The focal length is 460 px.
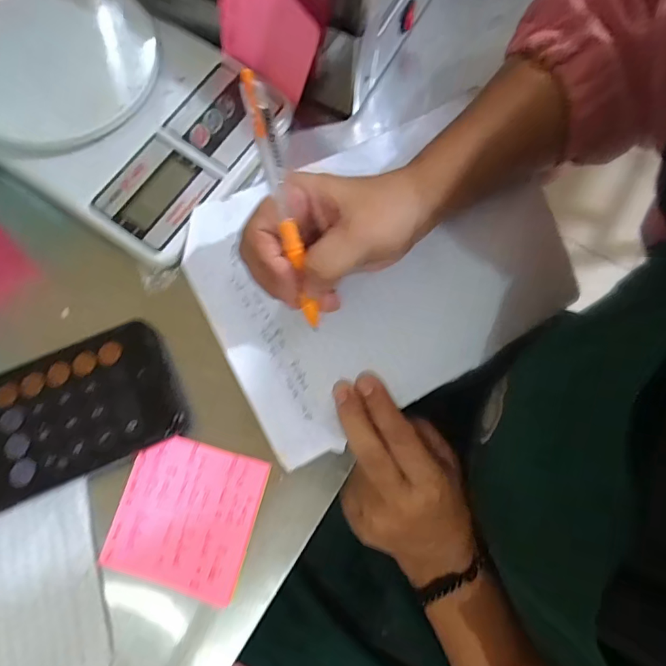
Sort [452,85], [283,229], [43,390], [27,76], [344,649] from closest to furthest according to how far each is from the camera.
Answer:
[283,229], [43,390], [27,76], [452,85], [344,649]

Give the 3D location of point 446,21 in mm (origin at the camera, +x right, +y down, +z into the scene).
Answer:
(87, -241, 368)

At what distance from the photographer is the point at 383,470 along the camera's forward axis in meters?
0.26

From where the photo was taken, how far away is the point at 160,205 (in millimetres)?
302

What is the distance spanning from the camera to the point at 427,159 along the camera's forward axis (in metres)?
0.28

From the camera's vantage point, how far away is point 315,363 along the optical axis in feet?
0.95

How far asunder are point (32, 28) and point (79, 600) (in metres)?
0.37

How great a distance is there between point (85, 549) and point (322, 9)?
1.135 feet

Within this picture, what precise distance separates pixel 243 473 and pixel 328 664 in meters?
0.24

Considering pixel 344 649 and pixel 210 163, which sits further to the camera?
pixel 344 649

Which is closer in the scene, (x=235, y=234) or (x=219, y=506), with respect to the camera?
(x=219, y=506)

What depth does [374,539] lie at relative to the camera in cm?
28.9

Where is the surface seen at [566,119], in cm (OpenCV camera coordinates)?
(13.7, -12.5, 28.1)

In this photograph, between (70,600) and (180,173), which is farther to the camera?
(180,173)

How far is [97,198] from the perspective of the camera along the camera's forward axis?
292mm

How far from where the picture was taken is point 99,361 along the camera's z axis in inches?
10.88

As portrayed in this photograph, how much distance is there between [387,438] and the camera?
0.27m

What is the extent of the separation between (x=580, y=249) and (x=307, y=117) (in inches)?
39.11

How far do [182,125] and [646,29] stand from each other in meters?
0.27

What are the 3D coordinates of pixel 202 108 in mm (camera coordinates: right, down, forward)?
(-89, -153, 317)

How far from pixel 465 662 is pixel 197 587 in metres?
0.17

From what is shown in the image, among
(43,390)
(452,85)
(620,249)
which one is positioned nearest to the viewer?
(43,390)

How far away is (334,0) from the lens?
274 mm
